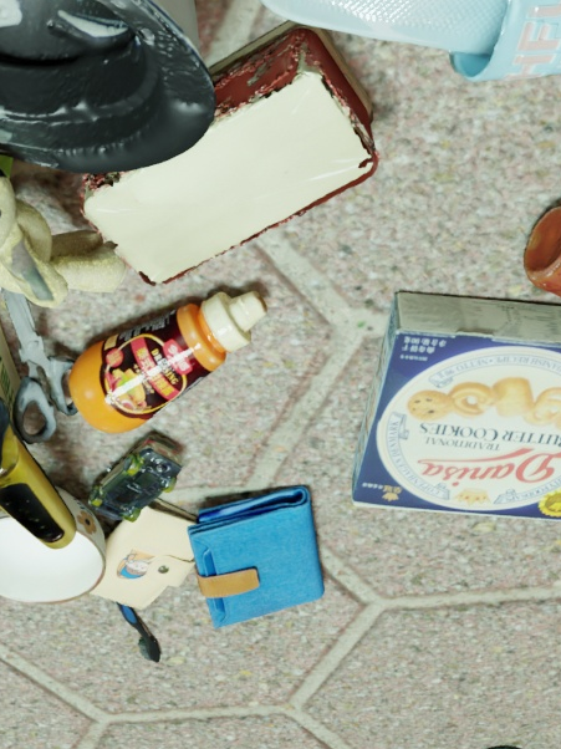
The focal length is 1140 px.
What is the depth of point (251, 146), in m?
0.637
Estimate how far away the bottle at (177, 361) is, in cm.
79.6
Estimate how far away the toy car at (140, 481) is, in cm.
90.2
